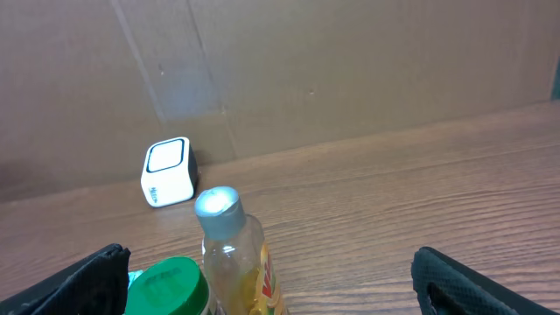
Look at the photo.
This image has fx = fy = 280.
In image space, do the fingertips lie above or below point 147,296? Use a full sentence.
The fingertips appear above point 147,296 in the photo.

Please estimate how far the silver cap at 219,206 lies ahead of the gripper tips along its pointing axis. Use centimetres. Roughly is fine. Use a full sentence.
The remaining forward travel before the fingers are even with the silver cap at 219,206 is 8 cm.

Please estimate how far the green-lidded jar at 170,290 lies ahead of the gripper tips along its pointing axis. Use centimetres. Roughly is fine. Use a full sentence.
The remaining forward travel before the fingers are even with the green-lidded jar at 170,290 is 9 cm.

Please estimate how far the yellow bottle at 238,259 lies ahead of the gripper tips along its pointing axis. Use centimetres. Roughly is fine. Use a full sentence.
The remaining forward travel before the fingers are even with the yellow bottle at 238,259 is 7 cm.

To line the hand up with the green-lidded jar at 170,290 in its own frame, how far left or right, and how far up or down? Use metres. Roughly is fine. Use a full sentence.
Aligning the claw with the green-lidded jar at 170,290 in gripper coordinates takes 0.09 m left and 0.13 m down.

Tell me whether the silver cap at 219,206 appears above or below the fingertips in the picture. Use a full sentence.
The silver cap at 219,206 appears above the fingertips in the picture.

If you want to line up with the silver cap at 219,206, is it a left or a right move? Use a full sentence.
The silver cap at 219,206 is positioned to the gripper's left.

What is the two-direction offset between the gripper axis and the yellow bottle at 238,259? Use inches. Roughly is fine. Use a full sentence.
Aligning the claw with the yellow bottle at 238,259 in gripper coordinates takes 1 in left and 3 in down.

